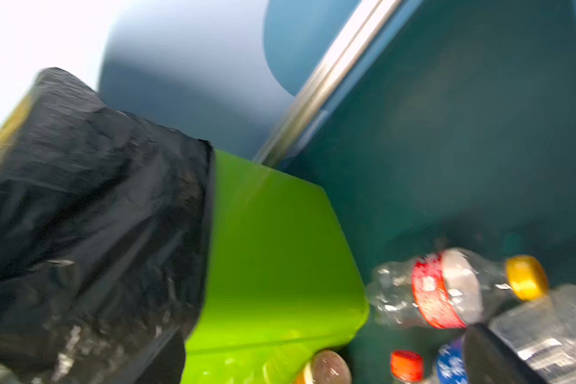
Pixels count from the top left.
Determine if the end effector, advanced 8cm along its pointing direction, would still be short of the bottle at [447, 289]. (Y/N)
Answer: Y
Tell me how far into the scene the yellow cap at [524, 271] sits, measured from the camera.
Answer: 22.8cm
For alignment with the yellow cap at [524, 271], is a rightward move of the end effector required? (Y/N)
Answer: Y
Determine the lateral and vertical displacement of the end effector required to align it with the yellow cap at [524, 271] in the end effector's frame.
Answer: right: 16.2cm / down: 7.9cm
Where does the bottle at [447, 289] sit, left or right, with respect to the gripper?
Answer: right
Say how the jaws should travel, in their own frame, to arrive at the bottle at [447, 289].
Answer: right: 11.7cm / down: 11.5cm / forward: 12.5cm
